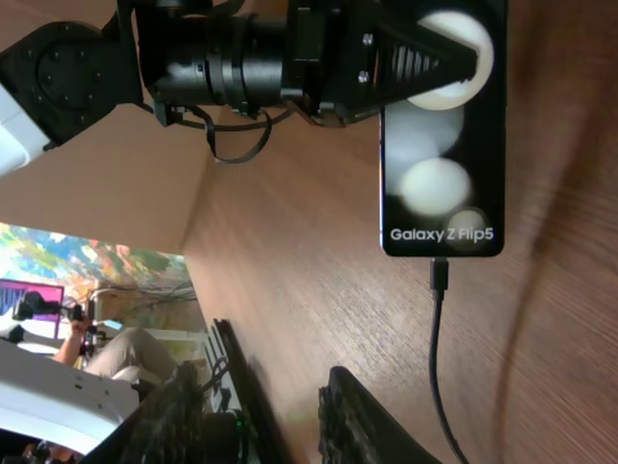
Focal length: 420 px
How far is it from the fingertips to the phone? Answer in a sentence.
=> That's about 0.21 m.
